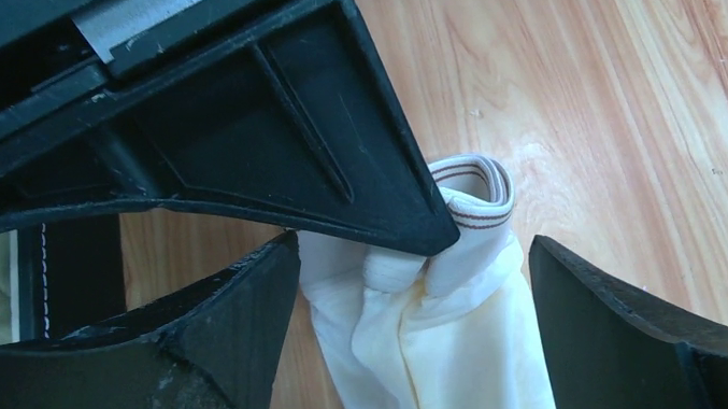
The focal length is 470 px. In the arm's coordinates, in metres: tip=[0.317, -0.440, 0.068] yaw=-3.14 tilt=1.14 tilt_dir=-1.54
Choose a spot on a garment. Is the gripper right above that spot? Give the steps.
Garment: pixel (425, 323)
Spot straight below the gripper: (414, 245)
Offset right in the image ≈ 0.003 m
Offset up in the image ≈ -0.025 m
Image right, in the arm's axes = (cos(yaw), sin(yaw)) = (cos(-3.14), sin(-3.14)) = (-1.000, -0.002)
Image up, in the arm's axes = (-sin(yaw), cos(yaw)) = (0.002, -1.000)
Move = offset right × image right + offset up × image up = 0.003 × (-1.000, -0.002) + (-0.025) × (0.002, -1.000) = (-0.003, 0.025) m
New position = tip + move = (0.317, -0.440) + (-0.003, 0.025) = (0.314, -0.415) m
Distance to move = √((-0.003)² + 0.025²) = 0.025 m
Lined up (within 0.02 m)? 0.025 ≥ 0.02, so no
